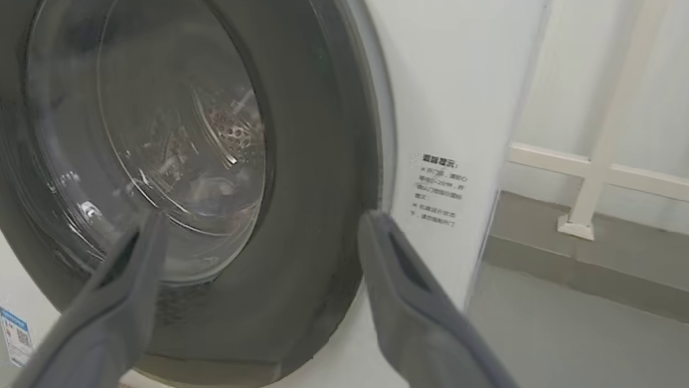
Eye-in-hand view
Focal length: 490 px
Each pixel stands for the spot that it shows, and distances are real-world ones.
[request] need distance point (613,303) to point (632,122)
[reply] 35.7 cm.
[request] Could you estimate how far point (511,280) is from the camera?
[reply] 109.9 cm.
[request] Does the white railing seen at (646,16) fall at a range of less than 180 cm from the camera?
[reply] Yes.
